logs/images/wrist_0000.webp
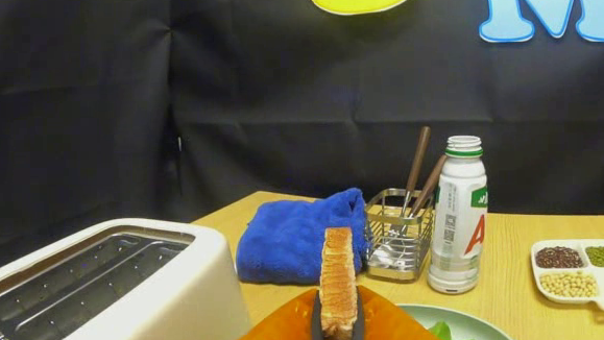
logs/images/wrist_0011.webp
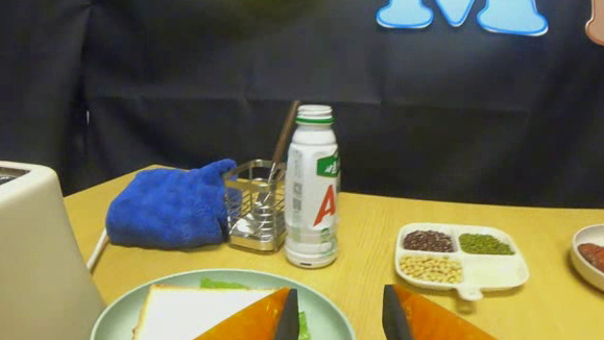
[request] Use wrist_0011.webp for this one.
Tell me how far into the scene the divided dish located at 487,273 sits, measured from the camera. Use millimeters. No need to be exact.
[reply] About 326 millimetres from the camera.
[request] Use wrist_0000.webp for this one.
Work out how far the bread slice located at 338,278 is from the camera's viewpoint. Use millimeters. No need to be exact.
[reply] 140 millimetres.
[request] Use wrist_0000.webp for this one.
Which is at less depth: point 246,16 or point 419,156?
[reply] Point 419,156 is nearer.
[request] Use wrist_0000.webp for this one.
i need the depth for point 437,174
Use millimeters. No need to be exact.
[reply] Its depth is about 425 millimetres.
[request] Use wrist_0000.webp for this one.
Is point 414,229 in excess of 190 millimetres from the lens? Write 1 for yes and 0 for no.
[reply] 1
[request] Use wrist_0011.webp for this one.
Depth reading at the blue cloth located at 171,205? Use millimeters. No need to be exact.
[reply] 426 millimetres from the camera.
